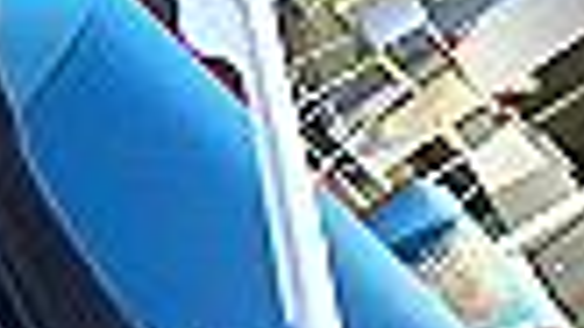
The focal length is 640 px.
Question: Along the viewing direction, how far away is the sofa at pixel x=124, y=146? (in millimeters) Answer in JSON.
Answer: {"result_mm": 820}

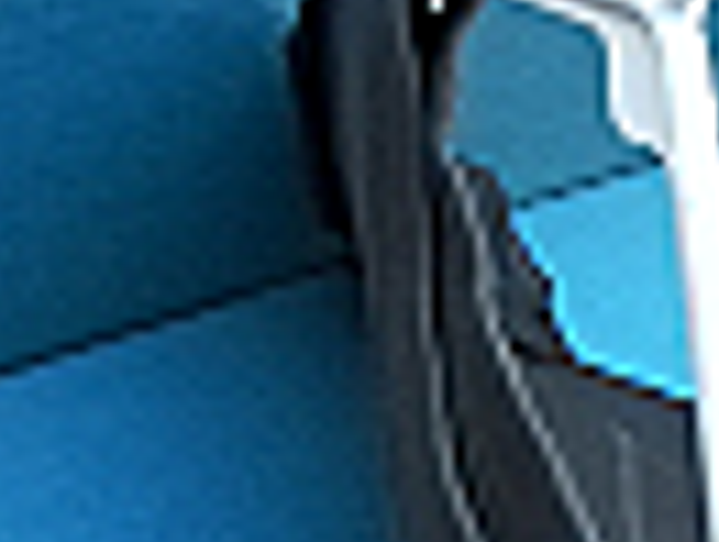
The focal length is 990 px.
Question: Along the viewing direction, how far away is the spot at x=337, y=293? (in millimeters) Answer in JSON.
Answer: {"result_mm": 580}

